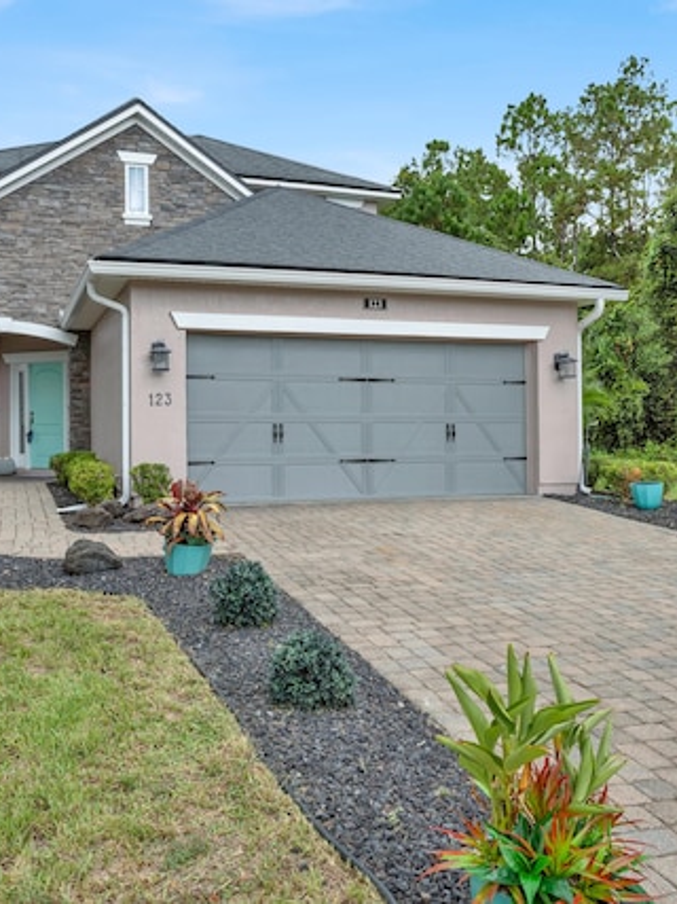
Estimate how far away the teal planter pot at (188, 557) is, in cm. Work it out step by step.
Endpoints: (164, 559), (211, 559)
True size: about 37.3 cm
Size in the image = 211 - 164 = 47 px
Focal length: about 810 px
Depth = focal length * true size / size in the image = 810 * 37.3 / 47 = 642.8 cm
